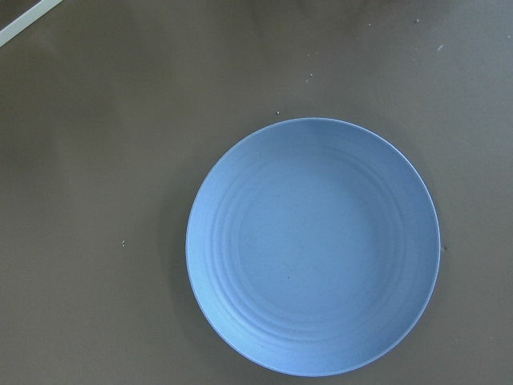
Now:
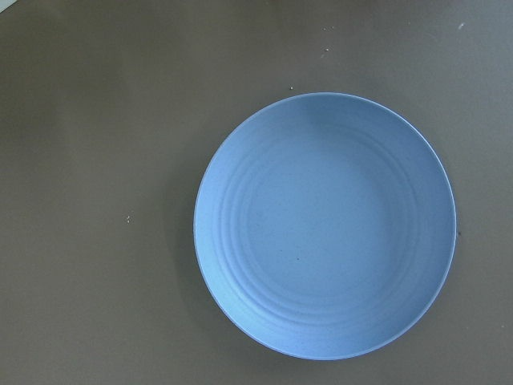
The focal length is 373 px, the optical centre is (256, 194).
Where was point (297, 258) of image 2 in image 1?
[288, 277]
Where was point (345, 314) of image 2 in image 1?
[336, 330]
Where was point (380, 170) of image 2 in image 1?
[365, 189]
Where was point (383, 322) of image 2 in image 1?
[373, 338]
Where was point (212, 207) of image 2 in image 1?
[203, 230]
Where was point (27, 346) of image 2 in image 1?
[28, 369]
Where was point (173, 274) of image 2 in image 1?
[168, 295]
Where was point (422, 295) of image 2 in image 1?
[410, 310]
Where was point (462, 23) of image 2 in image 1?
[441, 45]
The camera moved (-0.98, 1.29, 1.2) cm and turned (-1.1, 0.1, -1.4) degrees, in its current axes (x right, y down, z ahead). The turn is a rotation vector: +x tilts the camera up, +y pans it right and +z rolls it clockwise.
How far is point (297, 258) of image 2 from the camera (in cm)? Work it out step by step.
Same point in image 1: (288, 277)
Lens distortion: small
Without the rotation = (288, 277) rotated by (1.1, -0.1, 1.4) degrees = (285, 270)
Disparity in x = 285 - 297 = -12 px
Pixels from centre = 285 - 256 = 29 px
Depth = (focal length * move right - pixels from centre * move ahead) / disparity = (373 * (-0.98) - 29 * 1.2) / (-12) = (-365.54 - 34.8) / (-12) = -400.34 / (-12) = 33.4 cm
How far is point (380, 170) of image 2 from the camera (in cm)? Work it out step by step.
Same point in image 1: (365, 189)
Lens distortion: small
Without the rotation = (365, 189) rotated by (1.1, -0.1, 1.4) degrees = (365, 184)
Disparity in x = 365 - 380 = -15 px
Pixels from centre = 365 - 256 = 109 px
Depth = (focal length * move right - pixels from centre * move ahead) / disparity = (373 * (-0.98) - 109 * 1.2) / (-15) = (-365.54 - 130.8) / (-15) = -496.34 / (-15) = 33.1 cm
